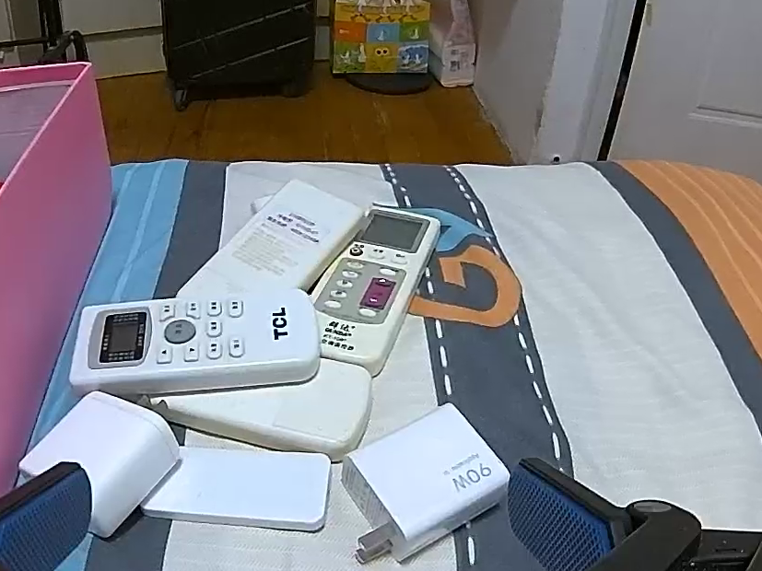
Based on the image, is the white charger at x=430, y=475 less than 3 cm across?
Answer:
Nope.
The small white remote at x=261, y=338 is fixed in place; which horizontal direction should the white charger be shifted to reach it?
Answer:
left
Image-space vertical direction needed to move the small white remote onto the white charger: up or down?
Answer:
down
